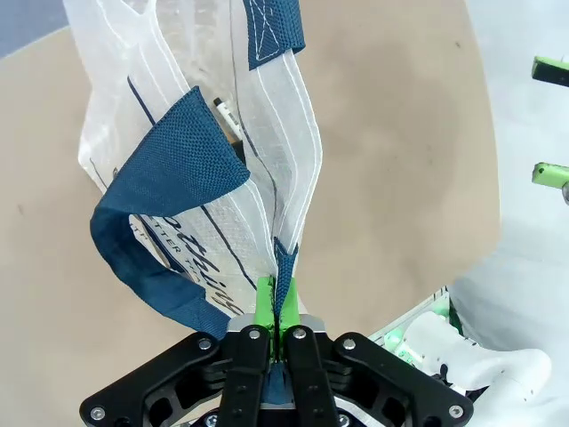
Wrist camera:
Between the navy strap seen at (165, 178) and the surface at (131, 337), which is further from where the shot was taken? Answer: The surface at (131, 337).
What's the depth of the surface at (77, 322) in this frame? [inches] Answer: Around 13.7 inches.
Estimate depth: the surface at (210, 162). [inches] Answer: Around 4.3 inches.
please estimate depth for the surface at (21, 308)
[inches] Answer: Around 12.3 inches.
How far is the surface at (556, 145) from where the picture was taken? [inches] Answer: Around 27.3 inches.
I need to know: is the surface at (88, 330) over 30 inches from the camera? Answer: Nope.
